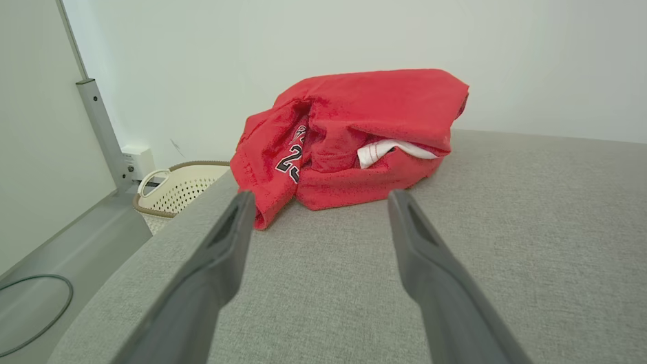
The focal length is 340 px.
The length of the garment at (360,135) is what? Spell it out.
Twenty-one centimetres

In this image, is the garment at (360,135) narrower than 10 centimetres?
No

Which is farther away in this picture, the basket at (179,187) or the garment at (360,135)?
The basket

